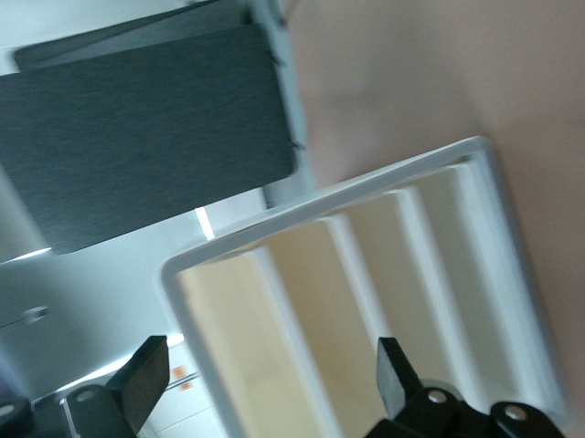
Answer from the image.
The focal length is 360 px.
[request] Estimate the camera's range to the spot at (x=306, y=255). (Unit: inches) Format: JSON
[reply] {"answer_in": 10.6}
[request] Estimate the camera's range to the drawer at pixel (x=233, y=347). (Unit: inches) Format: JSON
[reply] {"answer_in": 10.0}
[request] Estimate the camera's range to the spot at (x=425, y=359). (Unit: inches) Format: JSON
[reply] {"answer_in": 12.2}
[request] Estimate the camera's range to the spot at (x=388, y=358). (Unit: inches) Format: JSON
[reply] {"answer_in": 5.2}
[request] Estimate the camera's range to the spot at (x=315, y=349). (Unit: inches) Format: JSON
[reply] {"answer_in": 10.7}
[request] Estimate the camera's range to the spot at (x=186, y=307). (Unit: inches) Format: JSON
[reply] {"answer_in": 9.3}
